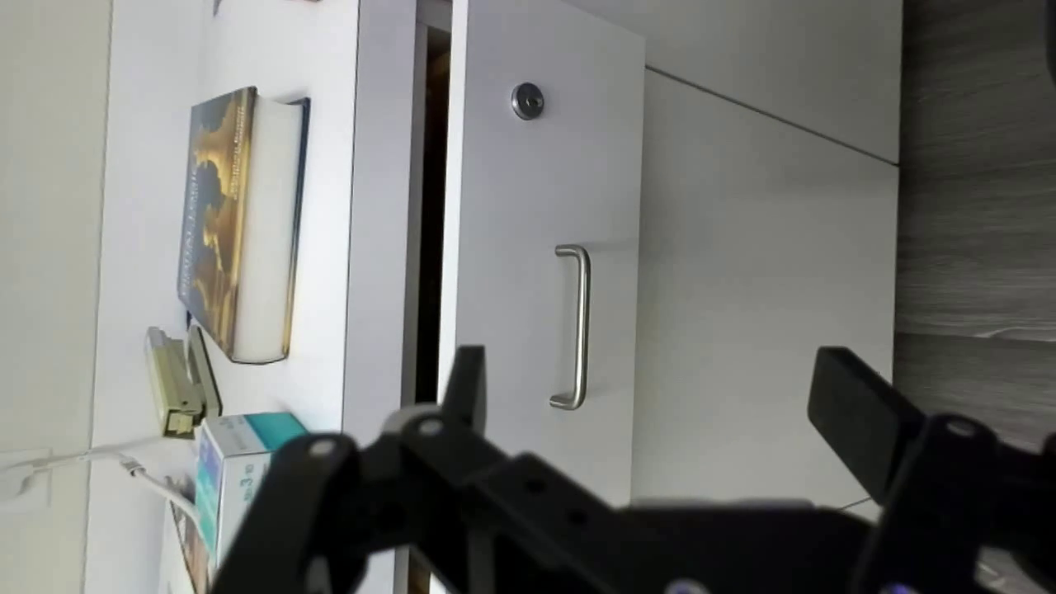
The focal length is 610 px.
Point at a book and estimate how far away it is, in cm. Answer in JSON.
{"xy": [243, 223], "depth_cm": 42.8}
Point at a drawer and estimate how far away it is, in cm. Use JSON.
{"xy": [528, 223], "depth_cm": 39.5}
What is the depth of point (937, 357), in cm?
86.7
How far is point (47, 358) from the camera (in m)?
0.724
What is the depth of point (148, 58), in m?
0.796
